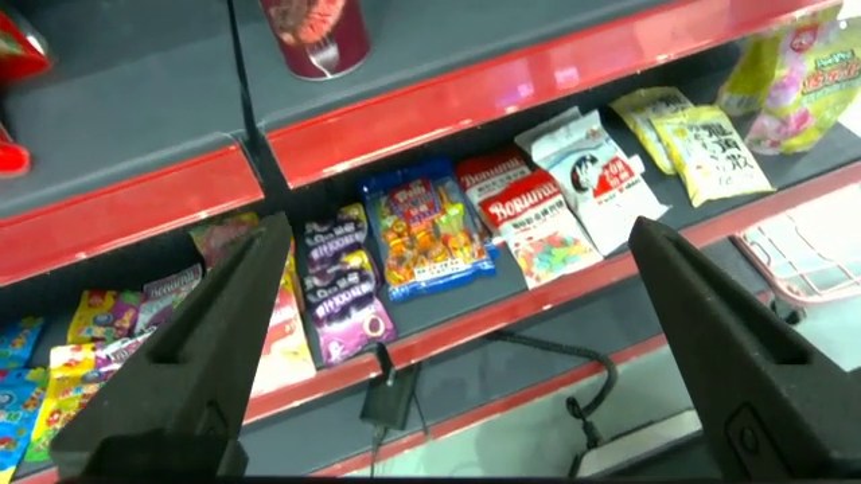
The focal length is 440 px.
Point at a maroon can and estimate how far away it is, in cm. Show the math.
Location: (318, 26)
Opposite edges: (277, 39), (367, 39)
Span in pixels = 367 - 277 = 90 px
Real span ≈ 6.1 cm
Depth = focal length * real span / span in pixels = 440 * 6.1 / 90 = 29.8 cm
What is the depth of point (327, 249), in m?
0.71
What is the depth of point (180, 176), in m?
0.29
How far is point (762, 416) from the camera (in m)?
0.08
